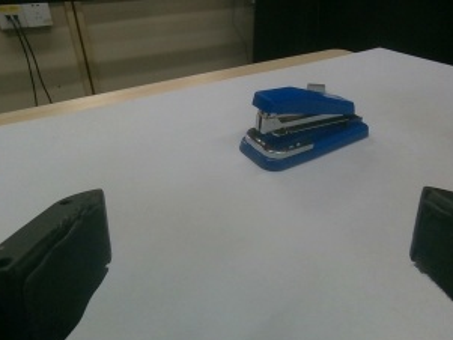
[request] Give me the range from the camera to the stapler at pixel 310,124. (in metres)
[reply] 0.307 metres or so.
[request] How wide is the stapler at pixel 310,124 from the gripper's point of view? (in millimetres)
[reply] Maybe 68 millimetres.
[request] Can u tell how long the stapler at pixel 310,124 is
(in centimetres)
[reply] close to 11.5 centimetres
